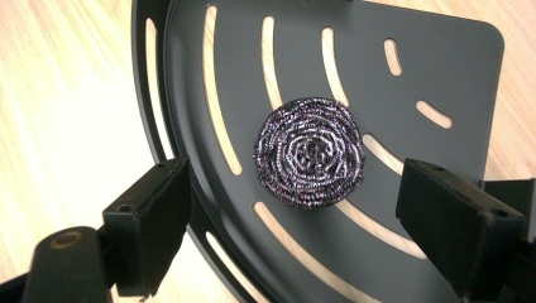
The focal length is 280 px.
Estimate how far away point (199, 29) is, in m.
0.188
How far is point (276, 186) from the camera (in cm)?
13.9
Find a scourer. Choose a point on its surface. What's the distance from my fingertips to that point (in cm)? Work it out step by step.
Where the fingertips would meet: pixel (289, 167), depth ≈ 11.2 cm
Scourer: pixel (310, 152), depth ≈ 13.5 cm
Ahead = object depth - fingertip depth = 13.5 - 11.2 = 2.3 cm
Right of the fingertips ≈ 1.2 cm
Down from the fingertips ≈ -0.6 cm
Total distance = √(ahead² + right² + down²) = √(2.3² + 1.2² + (-0.6)²) = 2.7 cm
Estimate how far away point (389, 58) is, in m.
0.179
